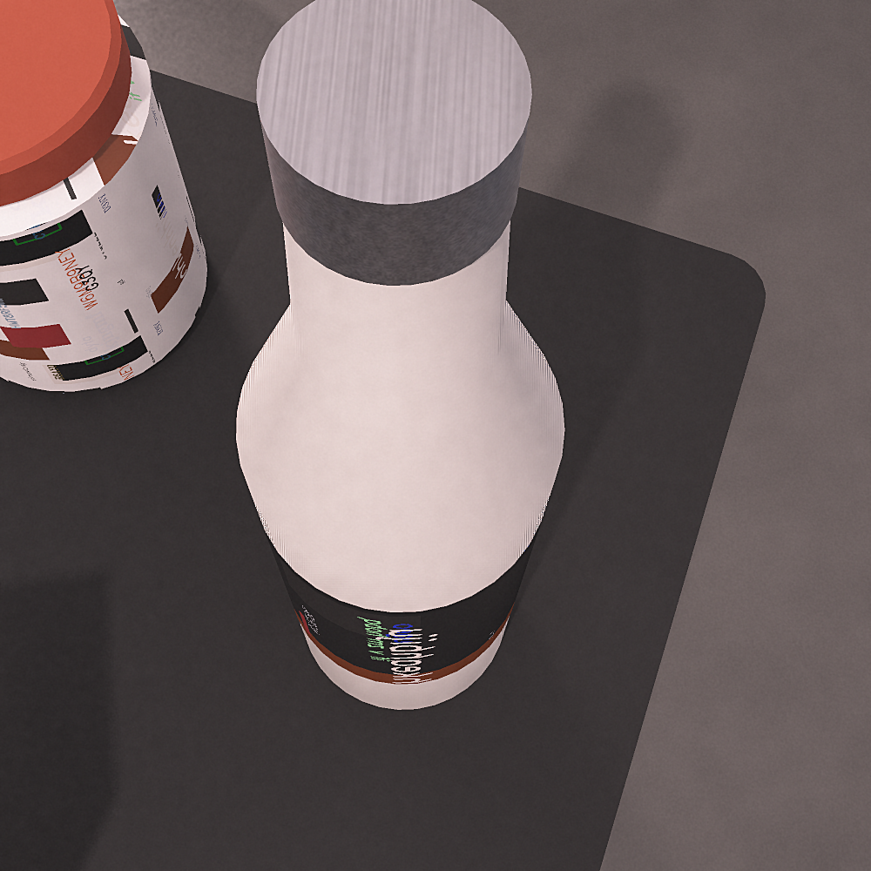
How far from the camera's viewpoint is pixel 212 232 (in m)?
0.387

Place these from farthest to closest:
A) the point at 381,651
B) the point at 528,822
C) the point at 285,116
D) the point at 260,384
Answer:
1. the point at 528,822
2. the point at 381,651
3. the point at 260,384
4. the point at 285,116

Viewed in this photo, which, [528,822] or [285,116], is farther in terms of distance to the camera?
[528,822]

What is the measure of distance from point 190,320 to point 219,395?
0.025 m

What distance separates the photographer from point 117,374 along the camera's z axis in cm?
35.4

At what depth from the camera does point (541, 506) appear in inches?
8.16

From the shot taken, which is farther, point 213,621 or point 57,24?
point 213,621

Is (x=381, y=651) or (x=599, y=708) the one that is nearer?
(x=381, y=651)

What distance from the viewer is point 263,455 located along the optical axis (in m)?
0.197

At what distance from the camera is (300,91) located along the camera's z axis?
12.6cm

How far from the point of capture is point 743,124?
0.409 metres

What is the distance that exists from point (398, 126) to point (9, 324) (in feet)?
0.726

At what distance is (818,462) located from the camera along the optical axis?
361mm

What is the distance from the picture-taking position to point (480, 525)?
0.643 feet

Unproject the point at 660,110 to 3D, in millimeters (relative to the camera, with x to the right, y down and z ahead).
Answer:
(79, -115, 410)

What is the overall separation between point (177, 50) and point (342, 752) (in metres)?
0.253

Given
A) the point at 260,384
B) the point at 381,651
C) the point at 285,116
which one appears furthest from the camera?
the point at 381,651

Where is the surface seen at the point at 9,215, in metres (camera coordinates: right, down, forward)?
(-0.101, -0.052, 0.275)

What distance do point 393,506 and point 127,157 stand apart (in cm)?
14.5

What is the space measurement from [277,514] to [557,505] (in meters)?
0.165

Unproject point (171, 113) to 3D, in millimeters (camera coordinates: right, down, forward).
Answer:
(-92, -112, 405)

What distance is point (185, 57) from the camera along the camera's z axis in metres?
0.415

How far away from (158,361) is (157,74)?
0.371 ft
